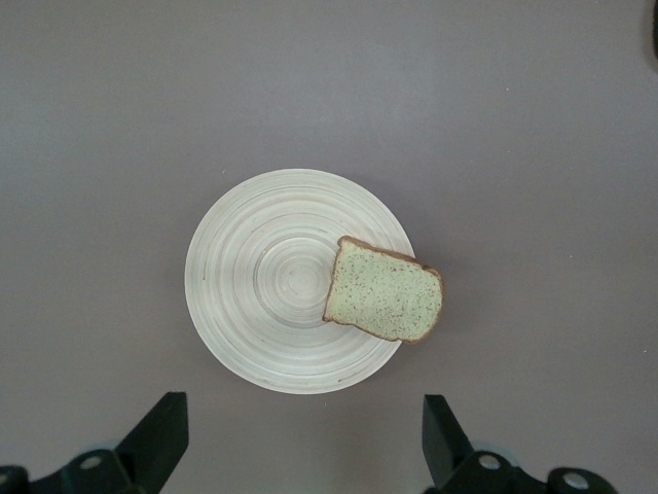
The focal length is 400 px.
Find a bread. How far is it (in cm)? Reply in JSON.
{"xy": [385, 293], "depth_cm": 49.7}
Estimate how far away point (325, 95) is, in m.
0.496
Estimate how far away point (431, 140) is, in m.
0.504
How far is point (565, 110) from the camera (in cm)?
49.1
